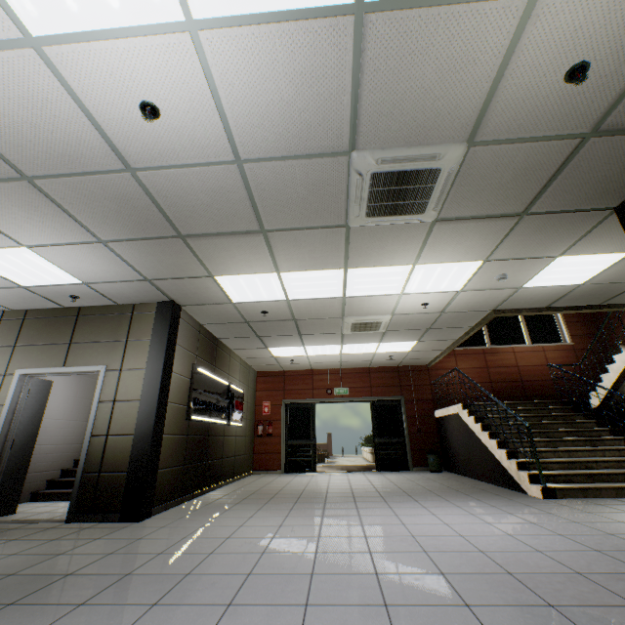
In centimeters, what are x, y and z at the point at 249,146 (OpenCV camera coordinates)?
(-54, -141, 265)

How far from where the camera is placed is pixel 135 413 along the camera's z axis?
15.8 ft

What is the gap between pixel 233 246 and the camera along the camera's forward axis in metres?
4.00

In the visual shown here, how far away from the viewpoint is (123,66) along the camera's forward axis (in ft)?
6.79

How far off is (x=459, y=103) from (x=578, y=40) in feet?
2.33

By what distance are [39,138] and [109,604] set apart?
3.48m

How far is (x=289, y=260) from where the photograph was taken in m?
4.34

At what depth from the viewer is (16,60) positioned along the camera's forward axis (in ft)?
6.61

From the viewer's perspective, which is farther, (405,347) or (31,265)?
(405,347)

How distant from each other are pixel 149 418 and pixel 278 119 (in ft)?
14.6

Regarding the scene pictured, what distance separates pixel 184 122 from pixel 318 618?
349cm

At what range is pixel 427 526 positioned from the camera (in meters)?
3.65

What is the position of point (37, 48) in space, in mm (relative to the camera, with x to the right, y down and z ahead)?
(-1734, -1666, 1971)

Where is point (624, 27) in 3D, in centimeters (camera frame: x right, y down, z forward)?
(193, -176, 194)

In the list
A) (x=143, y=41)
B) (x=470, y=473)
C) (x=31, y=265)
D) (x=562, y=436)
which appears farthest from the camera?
(x=470, y=473)

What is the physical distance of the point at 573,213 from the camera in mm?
3562

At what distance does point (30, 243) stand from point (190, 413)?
3.60m

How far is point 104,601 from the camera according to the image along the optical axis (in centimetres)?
211

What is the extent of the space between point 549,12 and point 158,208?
11.3 ft

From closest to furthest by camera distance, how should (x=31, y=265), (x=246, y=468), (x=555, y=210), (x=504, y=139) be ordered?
(x=504, y=139) → (x=555, y=210) → (x=31, y=265) → (x=246, y=468)

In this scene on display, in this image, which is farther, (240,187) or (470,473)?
(470,473)

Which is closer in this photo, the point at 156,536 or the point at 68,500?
the point at 156,536

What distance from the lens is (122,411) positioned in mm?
4840
